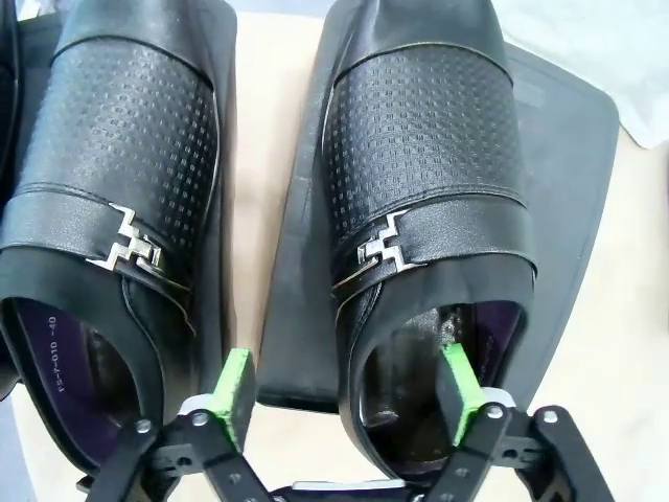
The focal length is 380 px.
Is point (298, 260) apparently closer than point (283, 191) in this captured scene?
Yes

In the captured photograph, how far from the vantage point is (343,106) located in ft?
0.54

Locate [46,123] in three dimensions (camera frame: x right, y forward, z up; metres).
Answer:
(-0.117, 0.116, 0.053)

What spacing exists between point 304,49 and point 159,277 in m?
0.24

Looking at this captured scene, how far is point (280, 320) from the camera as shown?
217 millimetres

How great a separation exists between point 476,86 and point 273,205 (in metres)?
0.18

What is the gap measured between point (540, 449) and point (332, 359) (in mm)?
155

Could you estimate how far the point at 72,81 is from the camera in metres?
0.12

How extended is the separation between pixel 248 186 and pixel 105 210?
0.17m

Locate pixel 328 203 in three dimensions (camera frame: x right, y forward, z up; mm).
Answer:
(-2, 168, 22)

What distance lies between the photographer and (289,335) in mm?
219

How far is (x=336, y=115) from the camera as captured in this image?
167 mm

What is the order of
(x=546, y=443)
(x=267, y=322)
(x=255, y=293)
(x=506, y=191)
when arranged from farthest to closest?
(x=255, y=293)
(x=267, y=322)
(x=506, y=191)
(x=546, y=443)

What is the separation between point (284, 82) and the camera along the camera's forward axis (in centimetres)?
28.6

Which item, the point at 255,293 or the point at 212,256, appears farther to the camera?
the point at 255,293

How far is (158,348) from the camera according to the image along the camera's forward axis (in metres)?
0.14

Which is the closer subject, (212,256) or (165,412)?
(165,412)

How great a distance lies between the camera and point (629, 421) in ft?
1.14

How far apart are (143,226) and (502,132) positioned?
150 mm

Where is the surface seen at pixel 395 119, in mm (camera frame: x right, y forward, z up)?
(26, 148, 55)

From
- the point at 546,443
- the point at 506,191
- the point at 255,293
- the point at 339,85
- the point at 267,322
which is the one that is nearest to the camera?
the point at 546,443

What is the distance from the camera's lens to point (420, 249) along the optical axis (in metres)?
0.13

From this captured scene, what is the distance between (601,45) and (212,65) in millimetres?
364
